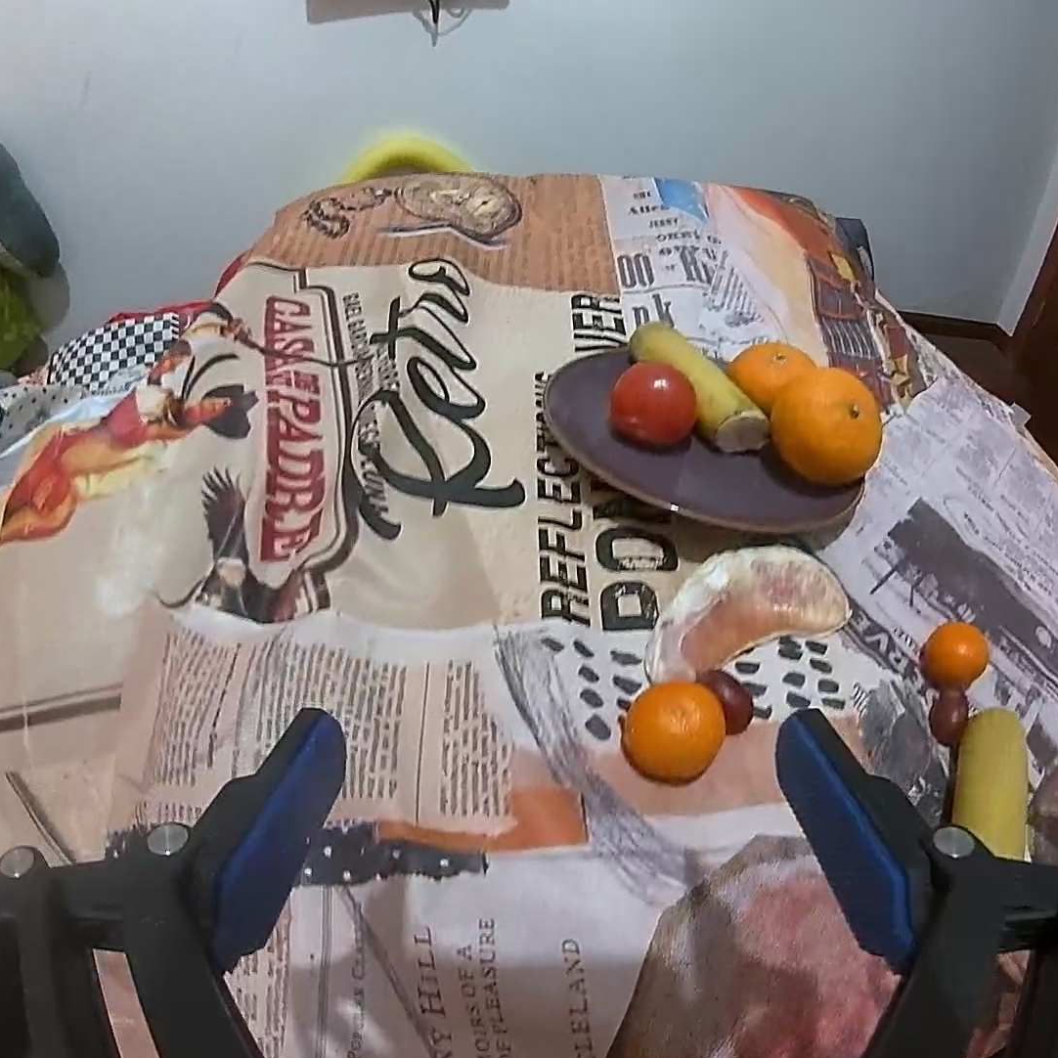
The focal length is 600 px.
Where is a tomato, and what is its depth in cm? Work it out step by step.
Location: (650, 400)
Endpoints: (609, 404), (695, 404)
Size in pixels = 695 - 609 = 86 px
True size ≈ 4.7 cm
Distance = focal length * true size / size in pixels = 600 * 4.7 / 86 = 32.8 cm
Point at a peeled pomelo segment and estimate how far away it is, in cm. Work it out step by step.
Location: (743, 598)
Endpoints: (720, 554), (751, 647)
Size in pixels = sqrt((751 - 720)^2 + (647 - 554)^2) = 98 px
True size ≈ 4.4 cm
Distance = focal length * true size / size in pixels = 600 * 4.4 / 98 = 26.9 cm
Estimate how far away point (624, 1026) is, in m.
0.138
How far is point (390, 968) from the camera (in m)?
0.156
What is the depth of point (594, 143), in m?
1.142
